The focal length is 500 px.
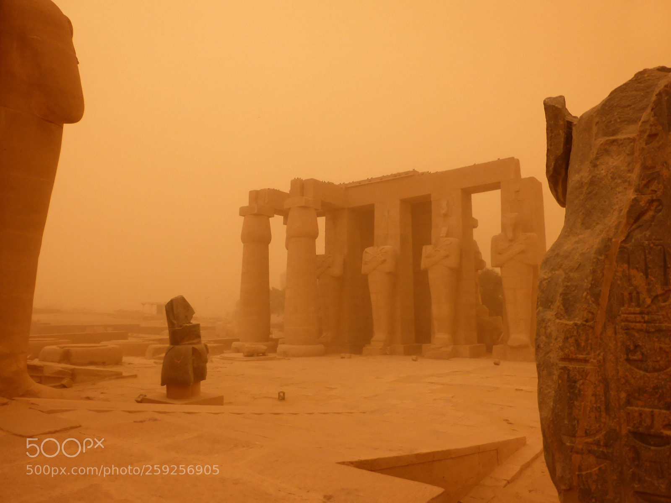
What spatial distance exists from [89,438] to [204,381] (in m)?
4.89

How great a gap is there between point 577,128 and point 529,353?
1005 centimetres

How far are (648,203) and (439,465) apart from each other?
2.07 metres

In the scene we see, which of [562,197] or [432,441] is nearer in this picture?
[562,197]

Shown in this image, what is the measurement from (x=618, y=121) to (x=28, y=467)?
328cm

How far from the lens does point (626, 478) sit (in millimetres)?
1898

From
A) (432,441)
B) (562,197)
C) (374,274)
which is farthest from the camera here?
(374,274)

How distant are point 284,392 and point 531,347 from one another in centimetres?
751

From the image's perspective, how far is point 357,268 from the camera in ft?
53.4

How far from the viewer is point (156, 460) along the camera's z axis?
2660 millimetres

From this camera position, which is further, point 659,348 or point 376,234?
point 376,234

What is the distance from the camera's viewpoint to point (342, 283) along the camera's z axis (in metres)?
15.6

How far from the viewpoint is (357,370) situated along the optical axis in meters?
9.68

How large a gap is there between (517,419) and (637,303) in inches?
145

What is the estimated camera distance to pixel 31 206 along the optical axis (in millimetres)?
4602

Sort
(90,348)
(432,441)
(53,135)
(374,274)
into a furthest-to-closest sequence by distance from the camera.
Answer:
1. (374,274)
2. (90,348)
3. (53,135)
4. (432,441)

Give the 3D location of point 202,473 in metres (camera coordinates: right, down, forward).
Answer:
(-0.66, 1.11, 2.48)

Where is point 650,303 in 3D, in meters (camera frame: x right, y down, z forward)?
(1.23, 0.20, 1.94)

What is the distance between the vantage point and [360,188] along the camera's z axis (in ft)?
52.2

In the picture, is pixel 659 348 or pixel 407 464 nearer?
pixel 659 348

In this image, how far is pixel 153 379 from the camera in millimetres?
7660

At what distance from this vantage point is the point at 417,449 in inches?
126

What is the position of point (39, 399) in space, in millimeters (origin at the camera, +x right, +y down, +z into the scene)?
(-2549, 1277, 4285)
